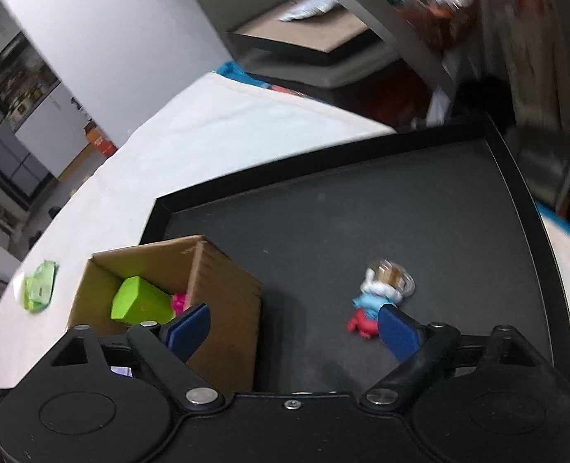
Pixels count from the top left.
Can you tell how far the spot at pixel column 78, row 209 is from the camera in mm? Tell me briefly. About 578 mm.
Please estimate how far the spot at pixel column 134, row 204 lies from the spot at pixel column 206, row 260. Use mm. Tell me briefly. About 340 mm.
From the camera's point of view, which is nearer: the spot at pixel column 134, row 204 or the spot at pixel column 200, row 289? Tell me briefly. The spot at pixel column 200, row 289 is nearer the lens.
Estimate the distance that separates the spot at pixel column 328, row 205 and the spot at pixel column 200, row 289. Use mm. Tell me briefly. approx 153 mm
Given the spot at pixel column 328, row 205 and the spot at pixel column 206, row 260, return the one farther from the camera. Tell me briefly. The spot at pixel column 328, row 205 is deeper.
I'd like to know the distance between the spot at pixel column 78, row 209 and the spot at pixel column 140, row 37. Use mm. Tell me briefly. ~1101 mm
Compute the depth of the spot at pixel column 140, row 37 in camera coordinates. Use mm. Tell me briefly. The camera is 1163 mm from the spot at pixel column 140, row 37.
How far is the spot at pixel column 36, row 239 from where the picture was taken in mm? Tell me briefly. 1782 mm or so.
